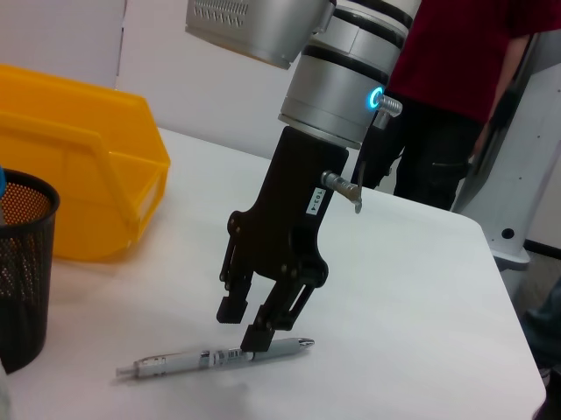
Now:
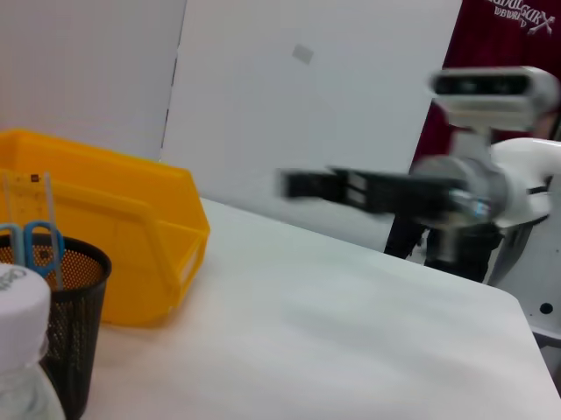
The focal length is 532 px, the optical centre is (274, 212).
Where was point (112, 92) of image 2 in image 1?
[60, 15]
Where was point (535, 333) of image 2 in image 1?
[495, 257]
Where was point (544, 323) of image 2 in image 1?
[506, 247]
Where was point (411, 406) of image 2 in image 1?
[374, 330]
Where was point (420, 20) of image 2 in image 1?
out of view
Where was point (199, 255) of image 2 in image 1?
[159, 187]
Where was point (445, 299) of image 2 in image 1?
[410, 227]
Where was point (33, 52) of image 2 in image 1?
out of view
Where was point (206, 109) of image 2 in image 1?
[163, 33]
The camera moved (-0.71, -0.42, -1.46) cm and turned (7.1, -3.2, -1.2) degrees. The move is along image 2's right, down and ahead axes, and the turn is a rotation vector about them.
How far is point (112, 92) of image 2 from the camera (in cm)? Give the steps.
Same point in image 1: (60, 15)
Lens distortion: small
Without the rotation = (60, 15) rotated by (-7.1, 3.2, 1.2) degrees = (104, 86)
Parallax in x = 104 - 112 = -8 px, too small to triangulate
Depth ≈ 87.1 cm
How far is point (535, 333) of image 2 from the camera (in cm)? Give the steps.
Same point in image 1: (495, 257)
Lens distortion: small
Without the rotation = (495, 257) rotated by (-7.1, 3.2, 1.2) degrees = (534, 332)
Parallax in x = 534 - 535 = -1 px, too small to triangulate
Depth ≈ 197.5 cm
